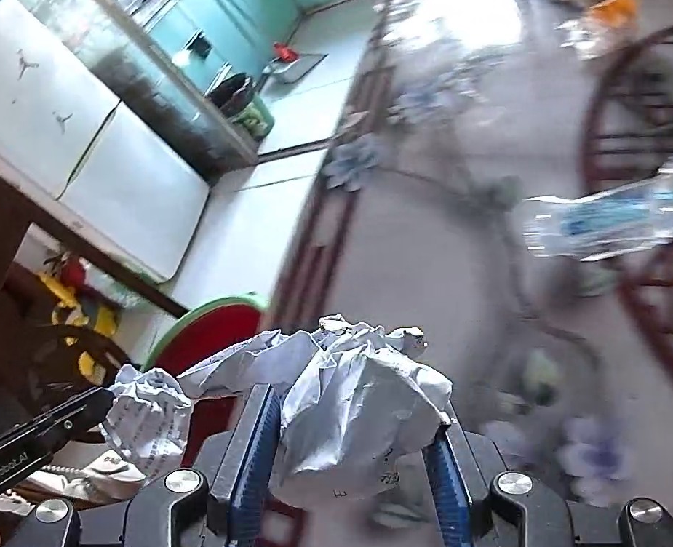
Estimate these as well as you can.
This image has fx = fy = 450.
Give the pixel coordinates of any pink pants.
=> I can't find the pink pants in this picture.
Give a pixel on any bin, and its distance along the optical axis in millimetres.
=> column 212, row 329, 547 millimeters
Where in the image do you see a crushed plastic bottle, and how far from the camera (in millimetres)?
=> column 604, row 220, 220 millimeters
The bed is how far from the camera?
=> I don't see the bed anywhere in the frame.
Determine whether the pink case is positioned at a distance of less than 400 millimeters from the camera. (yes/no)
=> I can't find the pink case in this picture.
